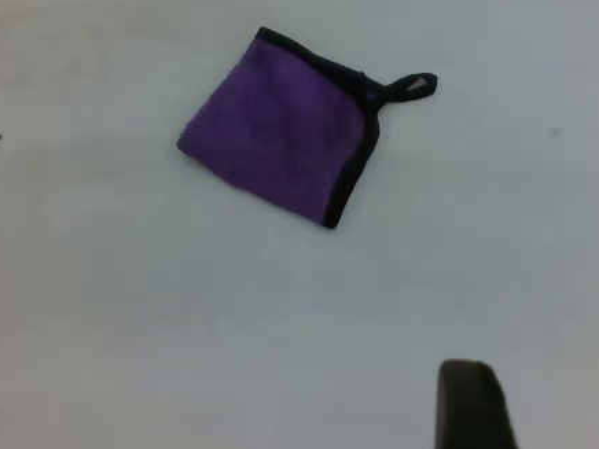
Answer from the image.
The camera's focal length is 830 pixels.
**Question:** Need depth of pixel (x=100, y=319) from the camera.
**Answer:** approximately 495 millimeters

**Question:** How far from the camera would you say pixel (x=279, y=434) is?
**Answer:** approximately 465 millimeters

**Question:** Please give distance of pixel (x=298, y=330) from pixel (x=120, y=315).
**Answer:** approximately 105 millimeters

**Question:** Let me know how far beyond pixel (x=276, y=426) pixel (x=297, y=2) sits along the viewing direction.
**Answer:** approximately 150 millimeters

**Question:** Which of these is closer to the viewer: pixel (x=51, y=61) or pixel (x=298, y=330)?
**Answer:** pixel (x=298, y=330)

